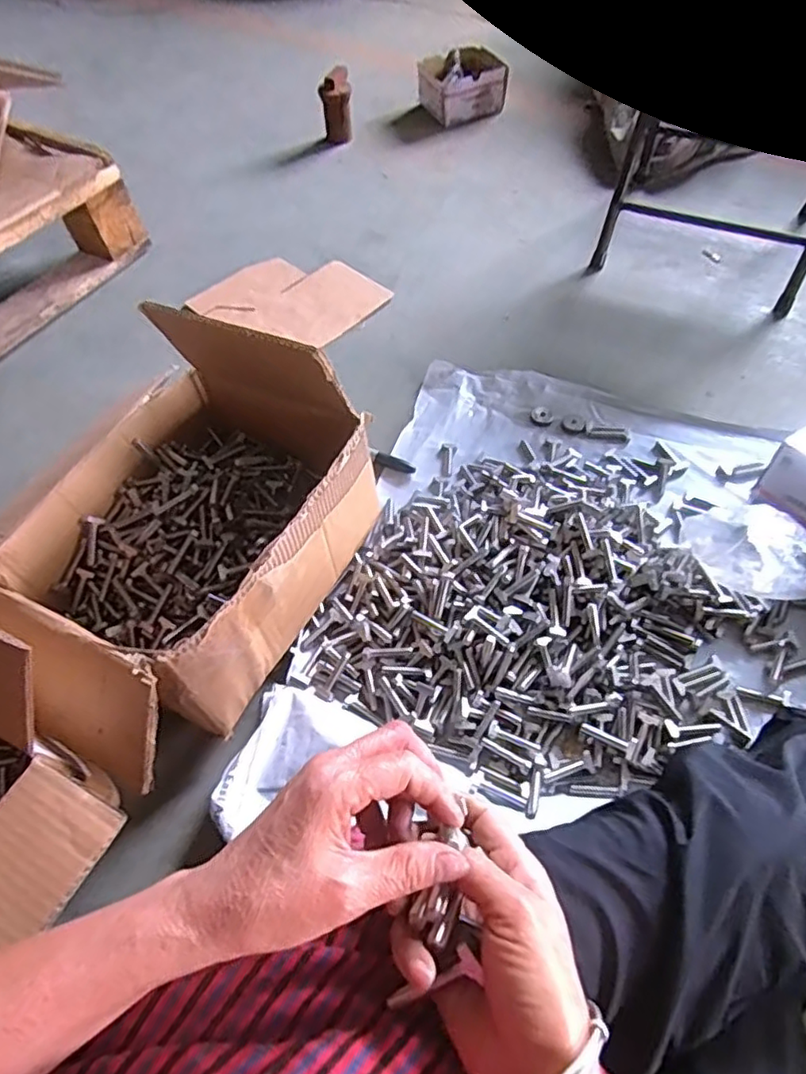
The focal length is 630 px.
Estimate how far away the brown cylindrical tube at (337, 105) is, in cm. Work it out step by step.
Edge pixels: (332, 68), (345, 144)
Real size ≈ 16.5 cm
Size in pixels = √((345 - 332)² + (144 - 68)²) = 77 px
Distance from the camera = focal length · real size / size in pixels = 630 · 16.5 / 77 = 135.0 cm
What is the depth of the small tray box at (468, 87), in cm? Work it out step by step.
Edge pixels: (417, 86), (508, 86)
Real size ≈ 20.3 cm
Size in pixels = 508 - 417 = 91 px
Distance from the camera = focal length · real size / size in pixels = 630 · 20.3 / 91 = 140.5 cm
